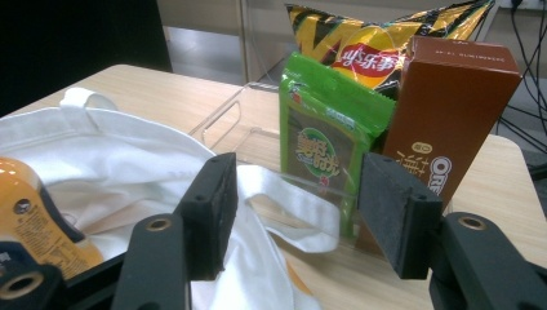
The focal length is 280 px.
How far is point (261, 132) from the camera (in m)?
0.430
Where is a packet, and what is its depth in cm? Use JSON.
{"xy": [358, 47], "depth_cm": 23.8}
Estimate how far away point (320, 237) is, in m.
0.252
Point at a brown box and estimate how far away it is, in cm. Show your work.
Location: (461, 80)
Edge pixels: (401, 82), (488, 134)
Size in the image = sqrt((488 - 401)**2 + (134 - 82)**2) = 101 px
True size ~ 5.9 cm
Distance from the camera = focal length * true size / size in the image = 280 * 5.9 / 101 = 16.4 cm
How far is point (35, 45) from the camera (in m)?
1.120
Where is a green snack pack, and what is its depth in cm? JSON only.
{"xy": [334, 113], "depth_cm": 21.6}
